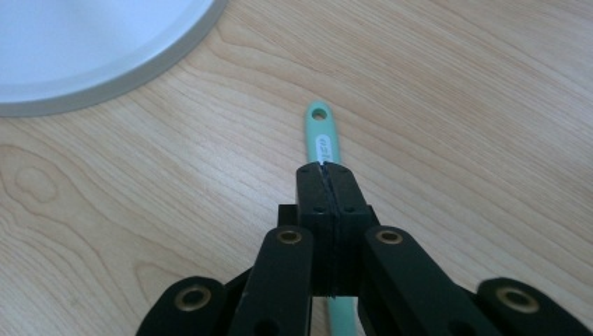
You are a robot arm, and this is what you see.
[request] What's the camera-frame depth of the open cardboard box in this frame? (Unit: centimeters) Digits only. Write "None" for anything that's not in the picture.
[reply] None
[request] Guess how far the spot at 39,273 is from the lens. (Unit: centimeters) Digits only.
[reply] 12.5
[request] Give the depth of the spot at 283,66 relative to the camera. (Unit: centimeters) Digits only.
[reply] 16.9
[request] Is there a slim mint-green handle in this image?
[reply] Yes.
